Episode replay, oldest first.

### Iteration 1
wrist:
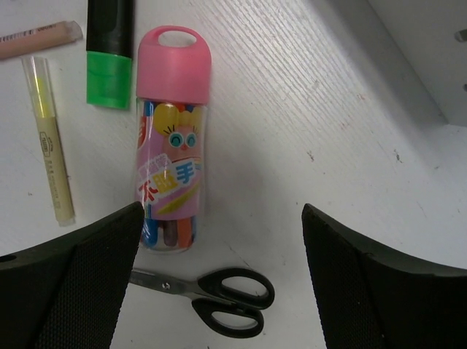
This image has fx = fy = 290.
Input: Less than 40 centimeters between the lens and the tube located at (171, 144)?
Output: Yes
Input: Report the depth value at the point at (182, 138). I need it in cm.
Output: Estimated at 16.4 centimeters.
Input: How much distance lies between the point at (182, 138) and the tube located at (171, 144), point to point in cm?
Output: Just about 0.7 centimeters.

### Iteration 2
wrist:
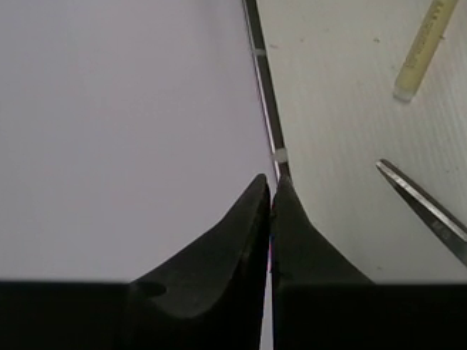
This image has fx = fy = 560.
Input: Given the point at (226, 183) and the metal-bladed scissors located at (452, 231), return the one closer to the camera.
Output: The metal-bladed scissors located at (452, 231) is closest.
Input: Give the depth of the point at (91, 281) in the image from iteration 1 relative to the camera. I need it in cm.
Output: Approximately 9.6 centimeters.

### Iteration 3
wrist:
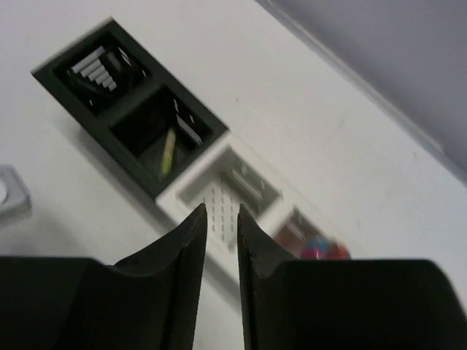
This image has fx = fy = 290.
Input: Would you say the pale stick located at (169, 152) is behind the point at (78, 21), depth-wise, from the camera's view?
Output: No
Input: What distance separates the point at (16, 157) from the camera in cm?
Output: 39.7 centimeters, roughly.
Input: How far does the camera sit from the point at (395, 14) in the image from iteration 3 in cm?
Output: It's 38.3 centimeters away.
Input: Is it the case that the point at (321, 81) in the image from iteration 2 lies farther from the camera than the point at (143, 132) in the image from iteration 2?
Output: No

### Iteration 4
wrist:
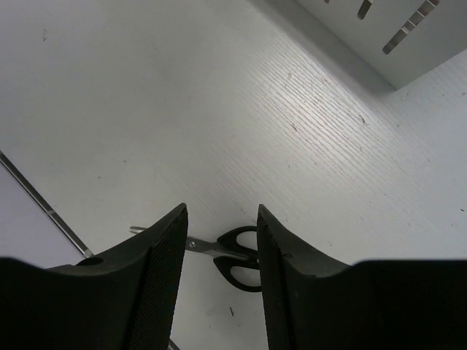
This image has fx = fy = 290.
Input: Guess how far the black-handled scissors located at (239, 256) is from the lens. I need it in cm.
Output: That's 28.1 centimeters.
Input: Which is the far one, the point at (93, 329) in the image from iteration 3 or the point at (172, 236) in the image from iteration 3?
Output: The point at (172, 236) in the image from iteration 3.
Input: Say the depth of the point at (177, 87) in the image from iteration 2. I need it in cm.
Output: Approximately 36.5 centimeters.
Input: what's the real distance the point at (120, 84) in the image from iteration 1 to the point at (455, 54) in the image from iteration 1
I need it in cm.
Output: roughly 18.8 centimeters
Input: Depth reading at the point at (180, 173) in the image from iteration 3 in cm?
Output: Estimated at 27.7 centimeters.
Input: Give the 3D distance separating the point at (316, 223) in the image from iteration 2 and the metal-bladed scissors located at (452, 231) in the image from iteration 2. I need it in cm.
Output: I get 7.5 centimeters.
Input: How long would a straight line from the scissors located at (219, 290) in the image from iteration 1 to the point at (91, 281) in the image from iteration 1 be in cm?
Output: My estimate is 15.0 centimeters.
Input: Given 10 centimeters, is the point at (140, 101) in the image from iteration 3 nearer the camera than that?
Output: No
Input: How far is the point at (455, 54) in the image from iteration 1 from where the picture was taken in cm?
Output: I'd say 14.4 centimeters.
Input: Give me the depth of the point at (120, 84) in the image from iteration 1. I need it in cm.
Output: Its depth is about 18.0 centimeters.
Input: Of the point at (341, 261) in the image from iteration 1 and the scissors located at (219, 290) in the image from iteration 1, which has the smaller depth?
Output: The point at (341, 261) in the image from iteration 1, by the look of it.
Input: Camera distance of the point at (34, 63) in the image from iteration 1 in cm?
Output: The point at (34, 63) in the image from iteration 1 sits about 18.4 centimeters away.
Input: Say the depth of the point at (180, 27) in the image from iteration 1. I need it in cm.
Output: Its depth is about 16.7 centimeters.
